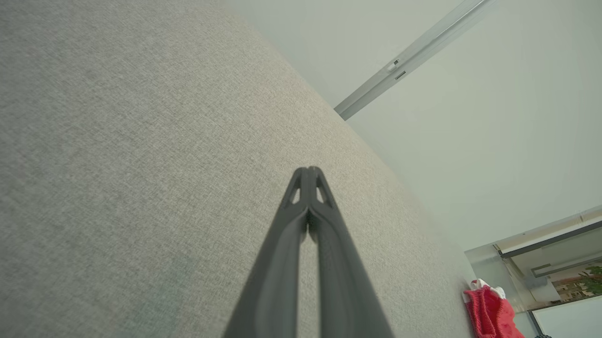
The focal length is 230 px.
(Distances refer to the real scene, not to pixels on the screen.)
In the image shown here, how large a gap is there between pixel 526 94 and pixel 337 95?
574mm

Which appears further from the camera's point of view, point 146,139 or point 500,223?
point 500,223

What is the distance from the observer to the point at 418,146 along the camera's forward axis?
84.9 centimetres

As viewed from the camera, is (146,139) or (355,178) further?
(355,178)

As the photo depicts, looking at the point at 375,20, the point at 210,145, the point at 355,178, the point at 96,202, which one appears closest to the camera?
the point at 96,202

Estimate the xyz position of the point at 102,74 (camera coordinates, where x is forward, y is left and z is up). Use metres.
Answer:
(0.162, 0.146, 0.063)

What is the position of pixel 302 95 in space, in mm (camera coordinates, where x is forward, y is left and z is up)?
(381, -2, 110)

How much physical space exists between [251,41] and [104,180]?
0.980ft

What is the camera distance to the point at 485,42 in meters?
0.618

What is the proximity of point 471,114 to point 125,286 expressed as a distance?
3.049ft

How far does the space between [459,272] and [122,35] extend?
0.674 meters

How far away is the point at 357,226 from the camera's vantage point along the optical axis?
0.929ft

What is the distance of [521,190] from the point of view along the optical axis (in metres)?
0.880

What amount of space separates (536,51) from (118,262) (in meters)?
0.969

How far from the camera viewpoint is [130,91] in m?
0.171

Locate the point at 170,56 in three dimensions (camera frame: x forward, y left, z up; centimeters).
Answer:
(21.5, 12.5, 10.0)

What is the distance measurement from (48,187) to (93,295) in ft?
0.206

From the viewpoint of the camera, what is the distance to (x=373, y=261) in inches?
10.67

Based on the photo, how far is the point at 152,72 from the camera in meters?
0.192

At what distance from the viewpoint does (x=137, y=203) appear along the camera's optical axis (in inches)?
5.56

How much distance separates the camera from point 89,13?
0.585 feet

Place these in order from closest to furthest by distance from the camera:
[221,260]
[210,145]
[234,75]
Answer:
[221,260] < [210,145] < [234,75]

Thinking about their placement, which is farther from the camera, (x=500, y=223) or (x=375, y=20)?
(x=500, y=223)
